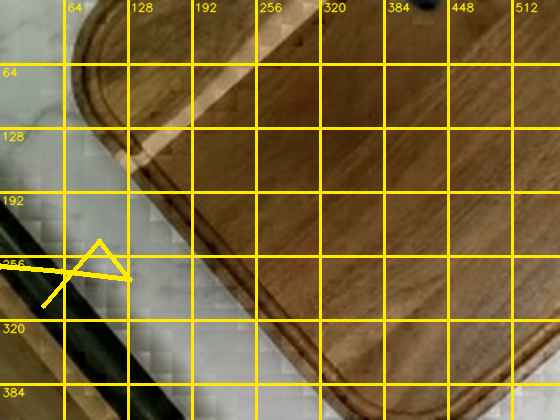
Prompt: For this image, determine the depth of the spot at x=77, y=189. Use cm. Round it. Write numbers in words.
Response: fifty centimetres

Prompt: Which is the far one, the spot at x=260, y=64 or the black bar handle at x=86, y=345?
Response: the spot at x=260, y=64

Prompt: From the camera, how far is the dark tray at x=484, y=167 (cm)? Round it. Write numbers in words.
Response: forty-three centimetres

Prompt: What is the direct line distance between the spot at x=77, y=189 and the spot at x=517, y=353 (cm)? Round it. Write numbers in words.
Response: twenty-six centimetres

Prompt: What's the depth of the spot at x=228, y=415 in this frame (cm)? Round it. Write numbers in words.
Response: forty-seven centimetres

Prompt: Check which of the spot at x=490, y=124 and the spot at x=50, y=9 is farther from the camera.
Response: the spot at x=50, y=9

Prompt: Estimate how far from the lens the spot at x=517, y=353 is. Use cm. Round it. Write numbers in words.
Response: forty-two centimetres

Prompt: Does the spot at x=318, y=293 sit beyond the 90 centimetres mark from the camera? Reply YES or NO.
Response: NO

